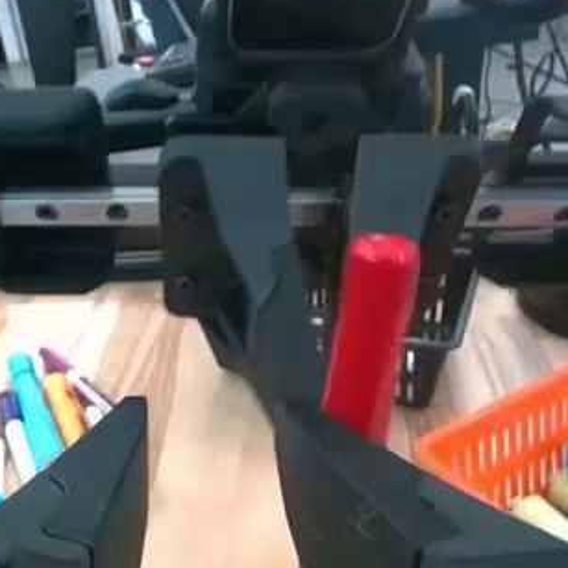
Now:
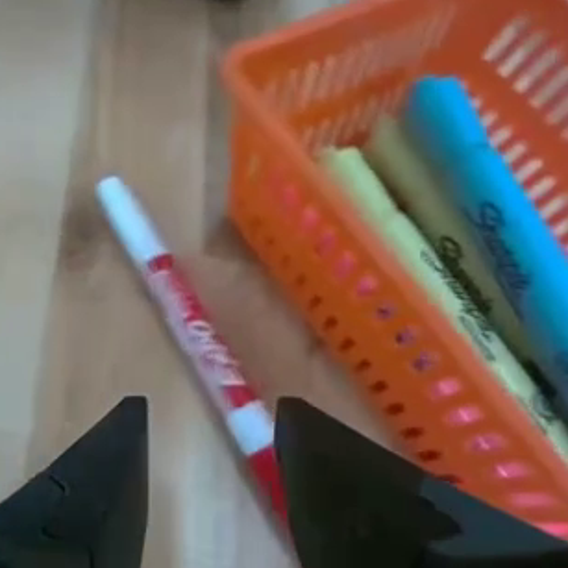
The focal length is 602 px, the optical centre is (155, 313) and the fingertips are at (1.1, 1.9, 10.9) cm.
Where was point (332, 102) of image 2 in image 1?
[506, 464]
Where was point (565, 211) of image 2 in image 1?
out of view
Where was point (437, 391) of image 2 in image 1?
out of view
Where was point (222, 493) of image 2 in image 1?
out of view
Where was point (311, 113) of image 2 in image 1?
[492, 474]
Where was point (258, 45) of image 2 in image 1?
[441, 433]
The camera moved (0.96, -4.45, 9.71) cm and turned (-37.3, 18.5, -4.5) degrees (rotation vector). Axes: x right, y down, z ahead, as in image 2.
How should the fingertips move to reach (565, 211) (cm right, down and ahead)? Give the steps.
In image 1: out of view, so can't triangulate
Estimated depth ~ 18.8 cm
Right of the camera = (x - centre x) * depth / focal length = (565 - 155) * 18.8 / 602 = 12.8 cm
Down from the camera = (y - centre y) * depth / focal length = (211 - 313) * 18.8 / 602 = -3.2 cm
Offset = (right, down, depth) - fingertips = (12.8, -3.2, 18.8) - (1.1, 1.9, 10.9) = (11.7, -5.1, 7.9) cm
Between the fingers? no
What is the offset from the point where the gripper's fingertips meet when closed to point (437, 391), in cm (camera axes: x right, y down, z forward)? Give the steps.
In image 1: out of view, so can't triangulate
Estimated depth ~ 13.6 cm
Right of the camera = (x - centre x) * depth / focal length = (437 - 155) * 13.6 / 602 = 6.4 cm
Down from the camera = (y - centre y) * depth / focal length = (391 - 313) * 13.6 / 602 = 1.8 cm
Offset = (right, down, depth) - fingertips = (6.4, 1.8, 13.6) - (1.1, 1.9, 10.9) = (5.3, -0.1, 2.7) cm
Between the fingers? no
